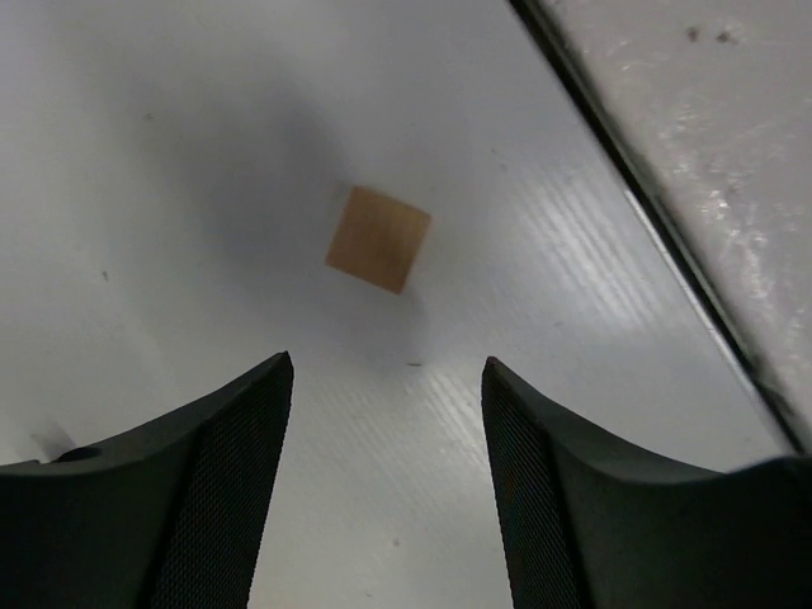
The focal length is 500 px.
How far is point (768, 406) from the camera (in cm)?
21.3
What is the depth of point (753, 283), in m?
0.196
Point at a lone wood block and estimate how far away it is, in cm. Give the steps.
Location: (378, 240)
Endpoints: (361, 278), (394, 198)
Span in pixels = √((394 − 361)² + (278 − 198)²) = 87 px
Actual span ≈ 3.5 cm
Depth = focal length × actual span / span in pixels = 500 × 3.5 / 87 = 20.1 cm
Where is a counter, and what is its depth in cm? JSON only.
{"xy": [154, 190], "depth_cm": 20.1}
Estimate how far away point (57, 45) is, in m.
0.190
